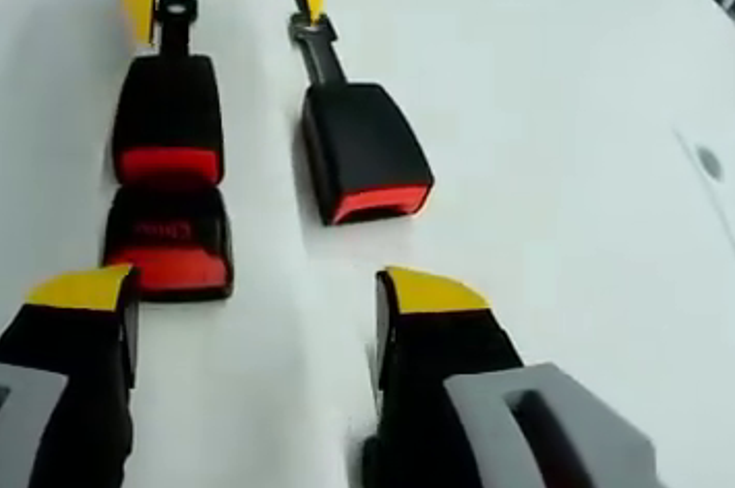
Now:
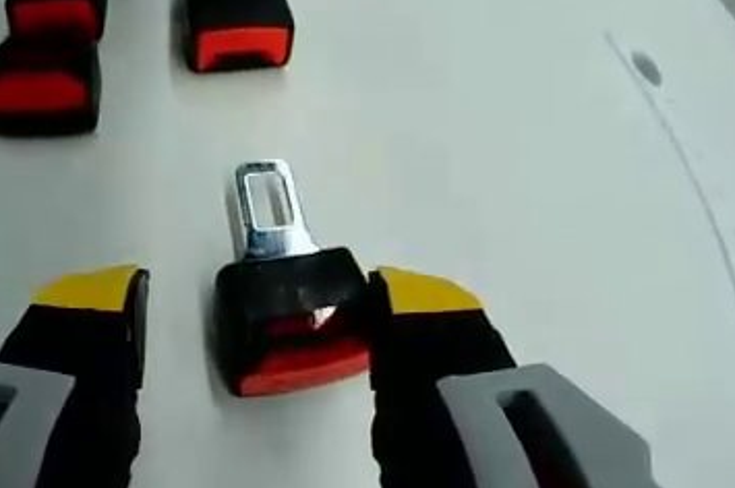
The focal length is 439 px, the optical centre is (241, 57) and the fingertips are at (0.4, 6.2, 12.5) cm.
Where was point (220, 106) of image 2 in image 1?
[356, 259]
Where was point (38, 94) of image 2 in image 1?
[174, 271]
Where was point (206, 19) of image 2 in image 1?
[348, 176]
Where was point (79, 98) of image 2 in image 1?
[221, 275]
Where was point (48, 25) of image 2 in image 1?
[165, 178]
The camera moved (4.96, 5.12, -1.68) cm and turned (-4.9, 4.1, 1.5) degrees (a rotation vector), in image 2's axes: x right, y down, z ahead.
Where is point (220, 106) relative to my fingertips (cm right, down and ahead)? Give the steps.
In image 1: (356, 259)
Lens distortion: too large to triangulate
Depth ≈ 20.2 cm
Right of the camera = (x − centre x) × depth / focal length = (220 − 241) × 20.2 / 439 = -1.0 cm
Down from the camera = (y − centre y) × depth / focal length = (106 − 57) × 20.2 / 439 = 2.3 cm
From the fingertips = (right, down, depth) − fingertips = (-1.0, 2.3, 20.2) − (0.4, 6.2, 12.5) = (-1.4, -3.9, 7.7) cm
Between the fingers? no
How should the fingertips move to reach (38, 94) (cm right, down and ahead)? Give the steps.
In image 1: (174, 271)
Lens distortion: too large to triangulate
Depth ≈ 16.4 cm
Right of the camera ≈ -8.2 cm
Down from the camera ≈ 1.5 cm
From the fingertips = (right, down, depth) − fingertips = (-8.2, 1.5, 16.4) − (0.4, 6.2, 12.5) = (-8.6, -4.7, 3.9) cm
Between the fingers? no
